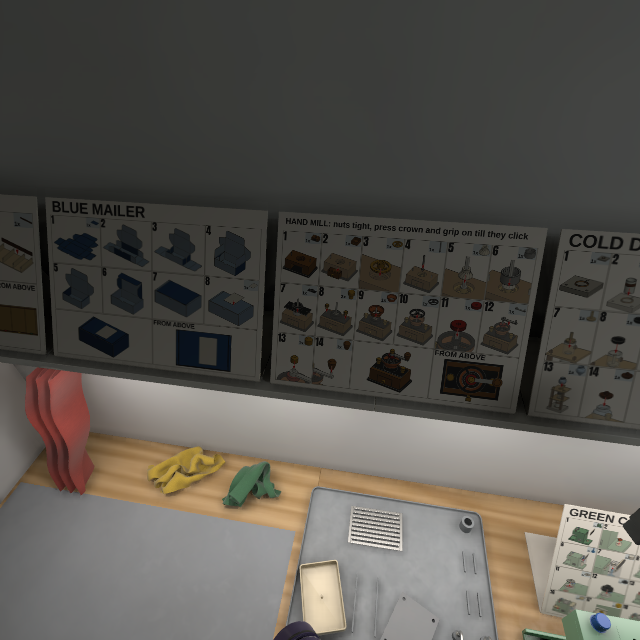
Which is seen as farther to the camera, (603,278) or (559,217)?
(559,217)

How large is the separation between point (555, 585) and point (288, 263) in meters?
1.00

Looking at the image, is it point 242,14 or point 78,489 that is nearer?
point 242,14

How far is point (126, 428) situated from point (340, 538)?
79.7cm

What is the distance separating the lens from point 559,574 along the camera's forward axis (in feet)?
3.07

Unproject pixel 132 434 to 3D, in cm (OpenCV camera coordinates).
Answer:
(-65.2, 39.8, 135.5)

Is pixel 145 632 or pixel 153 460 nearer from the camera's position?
pixel 145 632

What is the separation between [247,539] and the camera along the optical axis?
110.5cm

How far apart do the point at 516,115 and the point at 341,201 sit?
0.939ft

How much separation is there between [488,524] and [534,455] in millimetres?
257

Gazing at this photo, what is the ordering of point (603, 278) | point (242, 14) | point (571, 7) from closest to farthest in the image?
point (571, 7) → point (242, 14) → point (603, 278)

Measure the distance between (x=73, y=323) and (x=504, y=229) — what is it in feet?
2.58

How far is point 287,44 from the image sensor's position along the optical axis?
0.55 meters

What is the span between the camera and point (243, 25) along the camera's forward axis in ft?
1.78

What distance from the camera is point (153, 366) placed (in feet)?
2.42

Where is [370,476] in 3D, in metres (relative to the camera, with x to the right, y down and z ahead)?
(0.161, 0.499, 1.242)

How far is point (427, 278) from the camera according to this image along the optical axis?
63.1cm

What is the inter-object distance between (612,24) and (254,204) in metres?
0.56

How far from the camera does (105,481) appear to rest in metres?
1.24

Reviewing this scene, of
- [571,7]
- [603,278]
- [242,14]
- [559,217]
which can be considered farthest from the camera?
[559,217]

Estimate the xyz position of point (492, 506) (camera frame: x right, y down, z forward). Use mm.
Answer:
(516, 557, 1164)

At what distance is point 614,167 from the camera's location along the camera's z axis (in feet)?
1.89

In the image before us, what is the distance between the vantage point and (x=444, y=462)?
1139 mm
